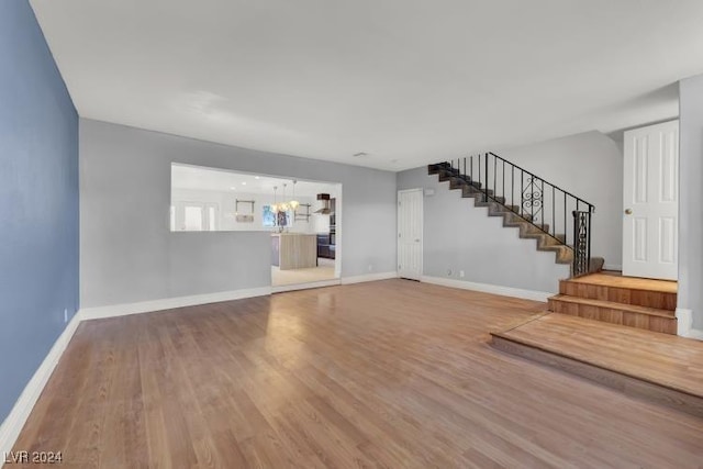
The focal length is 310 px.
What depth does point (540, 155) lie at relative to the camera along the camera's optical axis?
21.0 ft

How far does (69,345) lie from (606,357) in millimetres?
5081

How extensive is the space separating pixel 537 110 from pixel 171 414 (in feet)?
15.2

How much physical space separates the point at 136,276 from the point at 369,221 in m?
4.54

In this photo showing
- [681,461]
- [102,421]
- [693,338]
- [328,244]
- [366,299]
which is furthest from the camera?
[328,244]

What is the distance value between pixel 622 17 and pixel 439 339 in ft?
9.97

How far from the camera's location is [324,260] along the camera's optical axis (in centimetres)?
1065

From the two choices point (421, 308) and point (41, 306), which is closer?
point (41, 306)

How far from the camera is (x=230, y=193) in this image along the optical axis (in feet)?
39.3

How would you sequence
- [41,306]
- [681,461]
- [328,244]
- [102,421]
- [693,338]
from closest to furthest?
1. [681,461]
2. [102,421]
3. [41,306]
4. [693,338]
5. [328,244]

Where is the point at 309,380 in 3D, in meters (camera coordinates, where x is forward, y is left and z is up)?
(2.46, 0.34, -1.16)

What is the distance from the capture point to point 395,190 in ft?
25.3

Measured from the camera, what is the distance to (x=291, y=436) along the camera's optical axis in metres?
1.80

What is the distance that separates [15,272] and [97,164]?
9.54 ft

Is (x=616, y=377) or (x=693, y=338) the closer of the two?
(x=616, y=377)

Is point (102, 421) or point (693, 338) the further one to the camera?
point (693, 338)

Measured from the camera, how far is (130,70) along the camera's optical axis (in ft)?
9.16

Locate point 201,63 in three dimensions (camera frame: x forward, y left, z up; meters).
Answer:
(2.67, 1.29, 1.48)

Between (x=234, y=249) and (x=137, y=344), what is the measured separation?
7.41ft

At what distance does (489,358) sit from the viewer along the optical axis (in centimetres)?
291

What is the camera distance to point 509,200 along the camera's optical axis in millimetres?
6695

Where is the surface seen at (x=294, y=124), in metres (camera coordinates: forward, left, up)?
(4.17, 0.76, 1.48)

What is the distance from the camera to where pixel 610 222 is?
550cm
